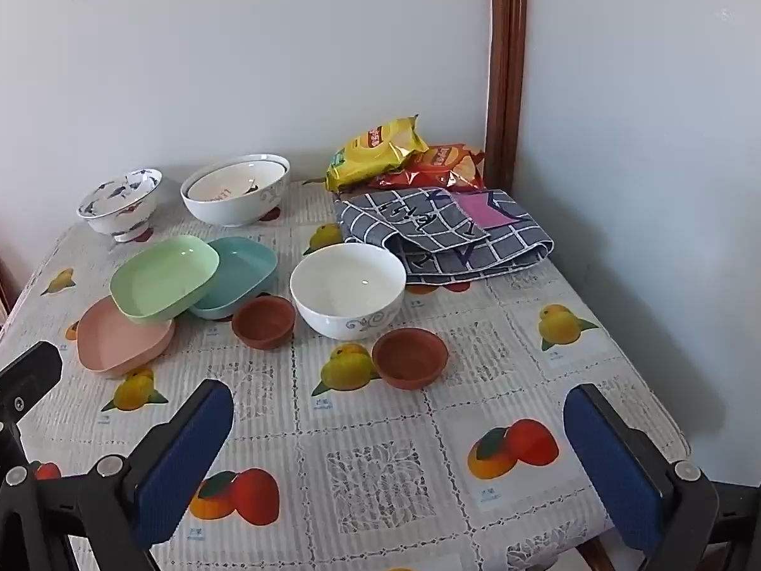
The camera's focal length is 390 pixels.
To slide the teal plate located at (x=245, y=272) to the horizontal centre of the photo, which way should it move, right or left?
right
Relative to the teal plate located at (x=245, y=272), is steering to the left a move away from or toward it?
toward
